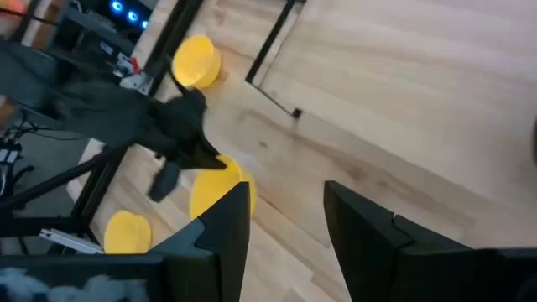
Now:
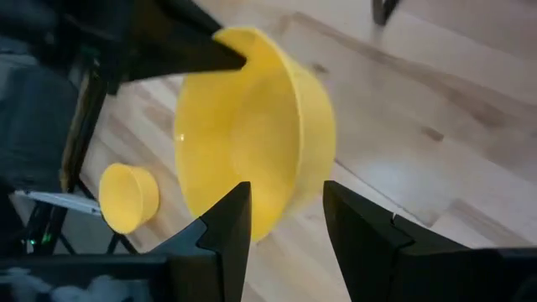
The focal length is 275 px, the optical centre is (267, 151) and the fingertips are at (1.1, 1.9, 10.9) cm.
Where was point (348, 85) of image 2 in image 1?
[279, 154]
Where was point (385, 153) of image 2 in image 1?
[299, 196]
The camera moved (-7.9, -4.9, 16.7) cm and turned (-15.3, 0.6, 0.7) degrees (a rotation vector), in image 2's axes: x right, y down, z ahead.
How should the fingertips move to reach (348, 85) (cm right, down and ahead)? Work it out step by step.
In image 1: (279, 154)
Lens distortion: small
With the camera's turn undone = (279, 154) rotated by (15.3, -0.6, -0.7) degrees = (276, 79)
Disparity in x = 276 − 348 = -72 px
Pixels from centre = 276 − 267 = 9 px
Depth = (focal length × move right − pixels from centre × move ahead) / disparity = (275 × (-7.9) − 9 × 16.7) / (-72) = (-2172.5 − 150.3) / (-72) = -2322.8 / (-72) = 32.3 cm
Right of the camera = (x − centre x) × depth / focal length = (348 − 267) × 32.3 / 275 = 9.5 cm
Down from the camera = (y − centre y) × depth / focal length = (85 − 151) × 32.3 / 275 = -7.8 cm
Offset = (right, down, depth) − fingertips = (9.5, -7.8, 32.3) − (1.1, 1.9, 10.9) = (8.4, -9.7, 21.4) cm
Is that point where the fingertips would close? no
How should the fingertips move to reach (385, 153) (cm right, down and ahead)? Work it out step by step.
In image 1: (299, 196)
Lens distortion: small
With the camera's turn undone = (299, 196) rotated by (15.3, -0.6, -0.7) degrees = (296, 122)
Disparity in x = 296 − 385 = -89 px
Pixels from centre = 296 − 267 = 29 px
Depth = (focal length × move right − pixels from centre × move ahead) / disparity = (275 × (-7.9) − 29 × 16.7) / (-89) = (-2172.5 − 484.3) / (-89) = -2656.8 / (-89) = 29.9 cm
Right of the camera = (x − centre x) × depth / focal length = (385 − 267) × 29.9 / 275 = 12.8 cm
Down from the camera = (y − centre y) × depth / focal length = (153 − 151) × 29.9 / 275 = 0.2 cm
Offset = (right, down, depth) − fingertips = (12.8, 0.2, 29.9) − (1.1, 1.9, 10.9) = (11.7, -1.7, 19.0) cm
Is that point where the fingertips would close? no
